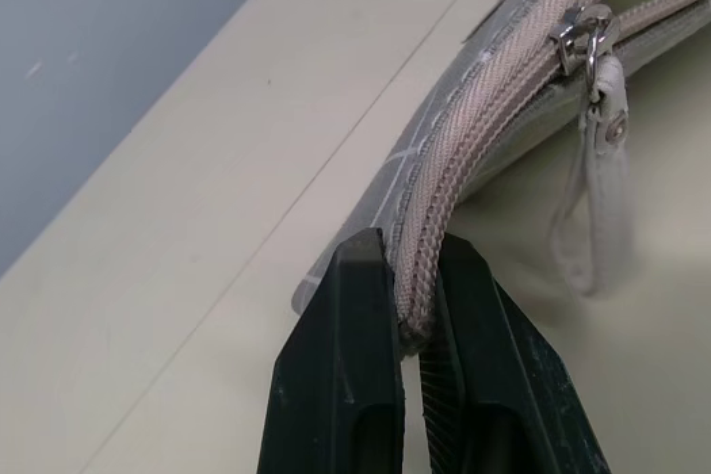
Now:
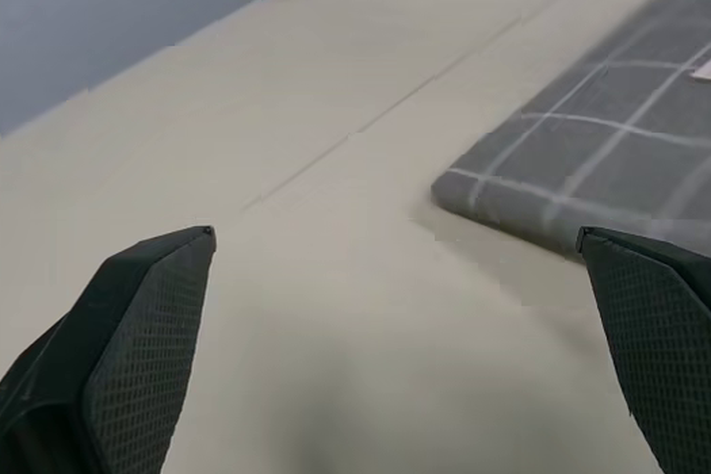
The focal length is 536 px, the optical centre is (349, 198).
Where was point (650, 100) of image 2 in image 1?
out of view
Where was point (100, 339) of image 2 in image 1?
on the gripper
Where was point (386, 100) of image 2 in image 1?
[385, 72]
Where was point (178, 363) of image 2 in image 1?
on the gripper
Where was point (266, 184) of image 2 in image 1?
[283, 204]
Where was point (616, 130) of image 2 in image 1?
moved
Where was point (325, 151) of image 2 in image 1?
[334, 149]
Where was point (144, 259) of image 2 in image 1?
on the gripper
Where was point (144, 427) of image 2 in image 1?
on the gripper
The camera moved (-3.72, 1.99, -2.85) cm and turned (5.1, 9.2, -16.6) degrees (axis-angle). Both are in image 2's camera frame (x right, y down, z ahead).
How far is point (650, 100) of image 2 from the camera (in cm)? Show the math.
Same point in image 1: out of view, so can't triangulate
Estimated depth ≈ 23.0 cm
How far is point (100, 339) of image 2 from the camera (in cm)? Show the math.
Same point in image 1: it moves with the camera, so can't triangulate
Estimated depth ≈ 6.2 cm
